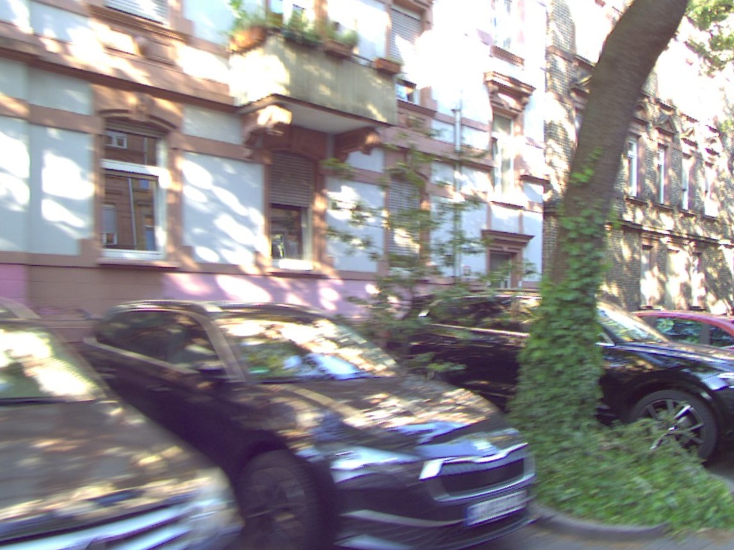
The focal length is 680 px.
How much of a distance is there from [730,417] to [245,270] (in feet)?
25.9

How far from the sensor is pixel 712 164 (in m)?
29.1

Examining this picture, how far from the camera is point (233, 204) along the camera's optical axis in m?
12.0

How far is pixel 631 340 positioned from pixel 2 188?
8.15 meters

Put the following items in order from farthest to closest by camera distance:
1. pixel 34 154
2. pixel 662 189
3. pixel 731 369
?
pixel 662 189, pixel 34 154, pixel 731 369

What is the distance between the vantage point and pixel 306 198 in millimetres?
13521

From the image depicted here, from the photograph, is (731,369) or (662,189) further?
(662,189)

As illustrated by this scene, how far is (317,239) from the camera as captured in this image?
1346cm

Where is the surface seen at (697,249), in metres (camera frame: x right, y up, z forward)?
(12.61, 0.90, 27.85)

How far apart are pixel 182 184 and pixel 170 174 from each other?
26cm

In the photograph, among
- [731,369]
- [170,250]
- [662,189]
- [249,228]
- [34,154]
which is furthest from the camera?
[662,189]

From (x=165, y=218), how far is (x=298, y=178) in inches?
119

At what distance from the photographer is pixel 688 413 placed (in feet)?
22.9

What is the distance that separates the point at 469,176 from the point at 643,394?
10076 millimetres

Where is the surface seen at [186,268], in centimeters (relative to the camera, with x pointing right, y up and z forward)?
(-304, 12, 1123)

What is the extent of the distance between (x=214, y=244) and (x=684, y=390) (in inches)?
301

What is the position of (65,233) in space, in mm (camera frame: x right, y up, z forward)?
(-4486, 608, 9801)

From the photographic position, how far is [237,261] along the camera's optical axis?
12.0 m

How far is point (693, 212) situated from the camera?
89.2 feet

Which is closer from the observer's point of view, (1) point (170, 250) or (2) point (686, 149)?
(1) point (170, 250)

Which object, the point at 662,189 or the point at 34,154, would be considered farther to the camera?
the point at 662,189

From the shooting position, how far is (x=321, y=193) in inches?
533

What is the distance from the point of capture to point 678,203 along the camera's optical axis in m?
25.8
